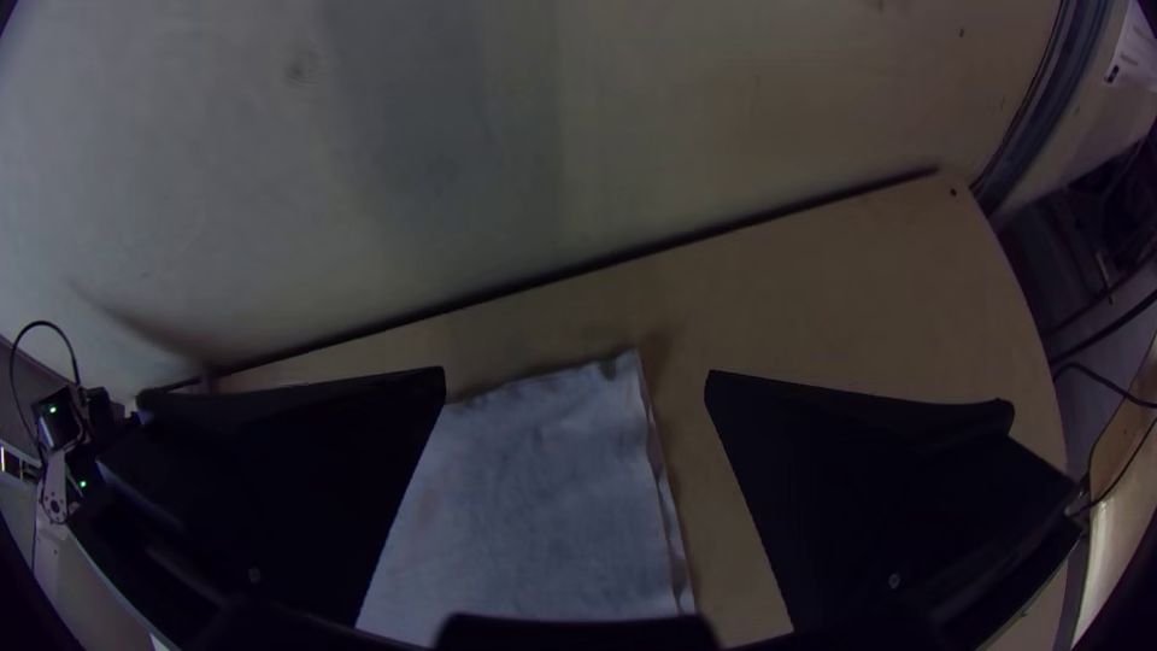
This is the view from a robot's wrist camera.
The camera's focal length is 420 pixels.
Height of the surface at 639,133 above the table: 85 millimeters
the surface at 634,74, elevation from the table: 118 millimeters
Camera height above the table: 226 millimeters
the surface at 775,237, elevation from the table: 0 millimeters
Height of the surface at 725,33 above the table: 129 millimeters
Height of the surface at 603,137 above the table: 88 millimeters
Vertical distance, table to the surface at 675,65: 118 millimeters
